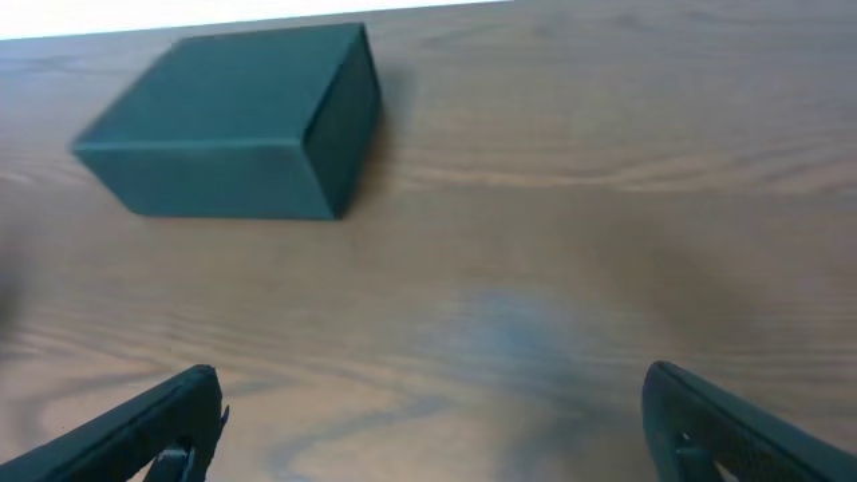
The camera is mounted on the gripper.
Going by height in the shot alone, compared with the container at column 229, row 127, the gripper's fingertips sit lower.
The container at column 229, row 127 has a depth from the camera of 31 cm.
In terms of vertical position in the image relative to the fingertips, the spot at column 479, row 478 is further down.
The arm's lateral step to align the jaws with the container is 14 cm left.
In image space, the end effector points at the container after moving up.
